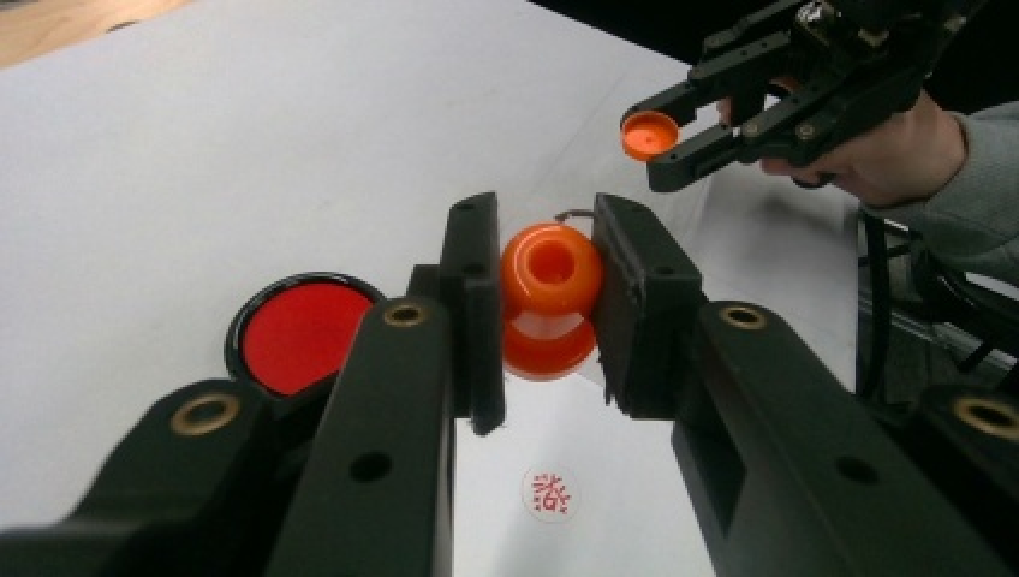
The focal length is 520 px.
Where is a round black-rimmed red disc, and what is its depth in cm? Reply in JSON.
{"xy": [294, 325], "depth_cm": 21.5}
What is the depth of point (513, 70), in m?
0.401
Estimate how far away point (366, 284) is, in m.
0.234
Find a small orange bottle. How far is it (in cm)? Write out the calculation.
Pixel: (549, 256)
Edge pixels: (551, 224), (551, 378)
Apparent size = 378 - 224 = 154 px
True size ≈ 3.0 cm
Distance = focal length × true size / apparent size = 520 × 3.0 / 154 = 10.1 cm
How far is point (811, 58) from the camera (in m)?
0.244
